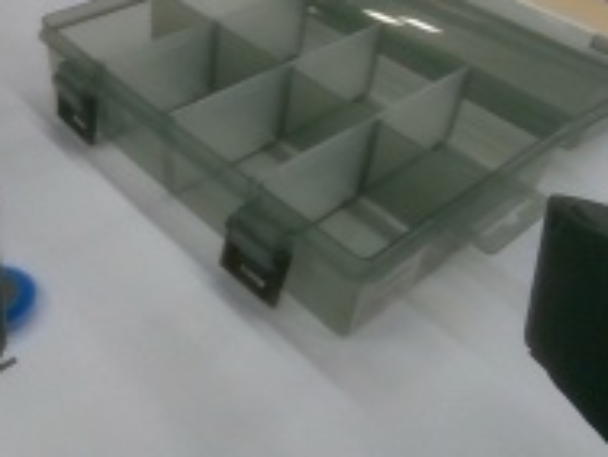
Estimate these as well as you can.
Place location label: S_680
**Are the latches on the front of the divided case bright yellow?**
No, the latches are dark, close to black.

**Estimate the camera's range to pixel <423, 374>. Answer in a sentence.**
As far as I can tell, pixel <423, 374> is 244 mm from the camera.

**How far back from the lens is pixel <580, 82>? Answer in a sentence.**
From where the picture was taken, pixel <580, 82> is about 393 mm away.

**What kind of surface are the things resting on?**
They are resting on a plain white surface.

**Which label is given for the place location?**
The place location label is S_680.

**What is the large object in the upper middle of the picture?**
a clear plastic compartment box

